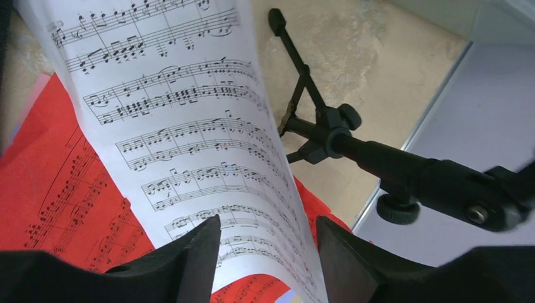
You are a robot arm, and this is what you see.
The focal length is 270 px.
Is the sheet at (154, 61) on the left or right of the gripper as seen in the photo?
left

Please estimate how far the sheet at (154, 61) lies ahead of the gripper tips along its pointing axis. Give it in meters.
roughly 0.091 m

